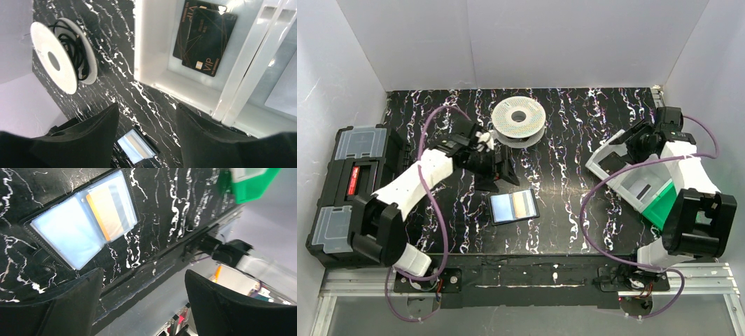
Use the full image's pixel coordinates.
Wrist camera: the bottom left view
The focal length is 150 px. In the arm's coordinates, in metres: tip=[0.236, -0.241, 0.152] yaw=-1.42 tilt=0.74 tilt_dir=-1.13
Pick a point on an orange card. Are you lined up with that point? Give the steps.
Orange card: pixel (105, 215)
Where the gripper would land, going straight down: (88, 225)
Gap right in the picture ~ 0.028 m
Gap up in the picture ~ 0.008 m
Picture right, in the arm's axes = (cos(yaw), sin(yaw)) = (cos(-1.42), sin(-1.42)) = (0.150, -0.989)
Picture up, in the arm's axes = (-sin(yaw), cos(yaw)) = (0.989, 0.150)
Move = gap right * picture right + gap up * picture up = 0.028 * (0.150, -0.989) + 0.008 * (0.989, 0.150) = (0.012, -0.026) m
New position = tip + move = (0.236, -0.241) + (0.012, -0.026) = (0.248, -0.267) m
Distance to move = sqrt(0.012**2 + (-0.026)**2) = 0.029 m
Lined up (within 0.02 m)? 0.029 >= 0.02, so no
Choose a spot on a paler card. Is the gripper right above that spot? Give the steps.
Paler card: pixel (124, 201)
Where the gripper would land, going straight down: (88, 225)
Gap right in the picture ~ 0.065 m
Gap up in the picture ~ 0.020 m
Picture right, in the arm's axes = (cos(yaw), sin(yaw)) = (cos(-1.42), sin(-1.42)) = (0.150, -0.989)
Picture up, in the arm's axes = (-sin(yaw), cos(yaw)) = (0.989, 0.150)
Move = gap right * picture right + gap up * picture up = 0.065 * (0.150, -0.989) + 0.020 * (0.989, 0.150) = (0.030, -0.061) m
New position = tip + move = (0.236, -0.241) + (0.030, -0.061) = (0.266, -0.302) m
Distance to move = sqrt(0.030**2 + (-0.061)**2) = 0.068 m
Lined up (within 0.02 m)? 0.068 >= 0.02, so no
